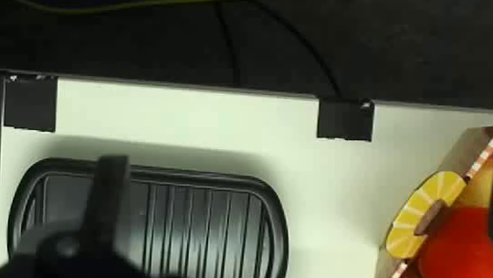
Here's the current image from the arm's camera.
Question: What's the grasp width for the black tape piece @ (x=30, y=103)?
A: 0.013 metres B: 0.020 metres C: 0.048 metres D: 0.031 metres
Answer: C: 0.048 metres

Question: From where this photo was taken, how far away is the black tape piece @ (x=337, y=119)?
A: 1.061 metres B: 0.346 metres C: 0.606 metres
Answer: C: 0.606 metres

